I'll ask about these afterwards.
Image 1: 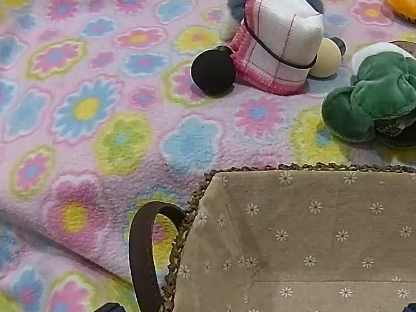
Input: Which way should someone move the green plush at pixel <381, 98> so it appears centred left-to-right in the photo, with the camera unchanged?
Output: left
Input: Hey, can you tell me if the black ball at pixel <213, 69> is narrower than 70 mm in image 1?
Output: yes
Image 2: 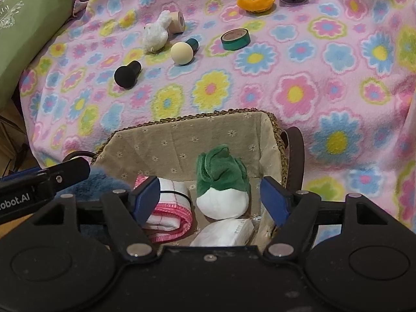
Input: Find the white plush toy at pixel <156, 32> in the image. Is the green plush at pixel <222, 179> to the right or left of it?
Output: right
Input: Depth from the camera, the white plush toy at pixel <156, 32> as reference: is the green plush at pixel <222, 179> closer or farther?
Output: closer
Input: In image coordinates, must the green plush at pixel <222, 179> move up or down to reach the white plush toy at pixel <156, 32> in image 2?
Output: up
